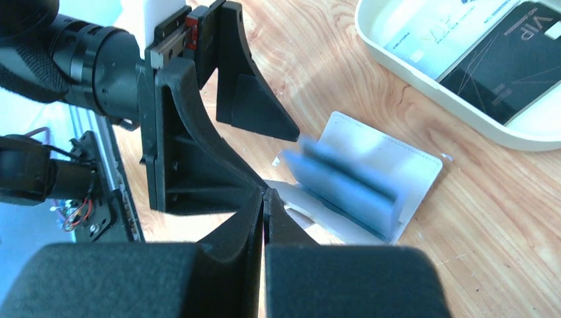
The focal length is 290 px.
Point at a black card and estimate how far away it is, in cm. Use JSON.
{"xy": [507, 72], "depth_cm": 20.9}
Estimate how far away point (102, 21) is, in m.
0.572
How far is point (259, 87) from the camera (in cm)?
23.6
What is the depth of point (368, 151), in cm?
26.1
